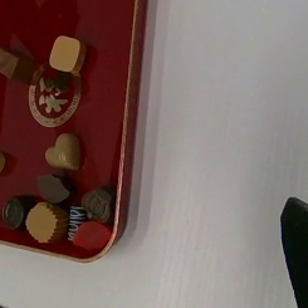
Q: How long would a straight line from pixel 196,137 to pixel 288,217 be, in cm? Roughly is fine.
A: 17 centimetres
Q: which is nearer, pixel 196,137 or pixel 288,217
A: Pixel 288,217
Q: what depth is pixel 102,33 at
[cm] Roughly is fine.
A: 36 centimetres
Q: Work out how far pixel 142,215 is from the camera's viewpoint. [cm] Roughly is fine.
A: 33 centimetres
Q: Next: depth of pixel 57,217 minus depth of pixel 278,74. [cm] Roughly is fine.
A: 6 centimetres
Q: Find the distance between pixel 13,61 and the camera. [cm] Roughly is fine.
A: 39 centimetres
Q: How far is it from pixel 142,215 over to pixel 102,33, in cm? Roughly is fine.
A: 14 centimetres
